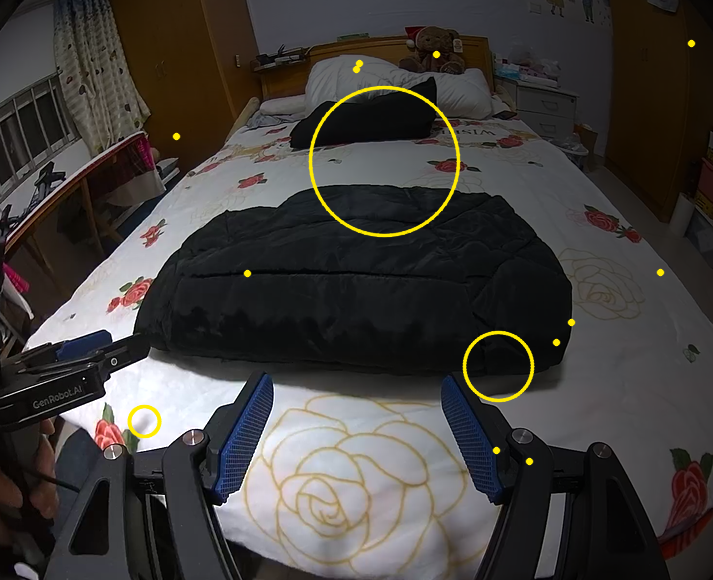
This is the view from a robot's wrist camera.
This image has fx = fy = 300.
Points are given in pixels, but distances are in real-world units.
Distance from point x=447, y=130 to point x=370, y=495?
Approximately 1166 mm
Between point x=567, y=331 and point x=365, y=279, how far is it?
Approximately 178 mm
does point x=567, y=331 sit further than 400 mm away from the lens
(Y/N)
N
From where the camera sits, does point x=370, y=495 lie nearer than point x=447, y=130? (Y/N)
Y
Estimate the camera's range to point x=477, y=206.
Approximately 341 mm
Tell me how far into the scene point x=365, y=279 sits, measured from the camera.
Approximately 240 mm
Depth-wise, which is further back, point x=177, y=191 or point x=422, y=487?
Point x=177, y=191
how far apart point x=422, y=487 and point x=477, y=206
Approximately 314 mm
